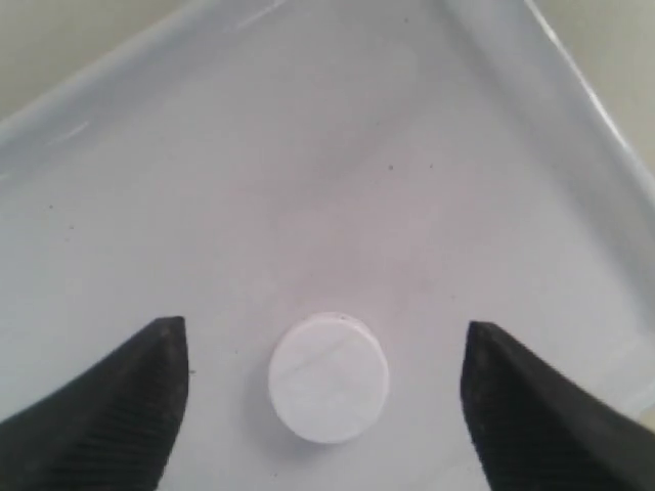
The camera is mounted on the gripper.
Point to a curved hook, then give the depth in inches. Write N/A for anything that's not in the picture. N/A
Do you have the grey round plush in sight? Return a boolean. false
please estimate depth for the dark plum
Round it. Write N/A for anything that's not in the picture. N/A
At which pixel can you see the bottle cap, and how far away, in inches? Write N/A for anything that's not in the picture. column 329, row 376, 6 inches
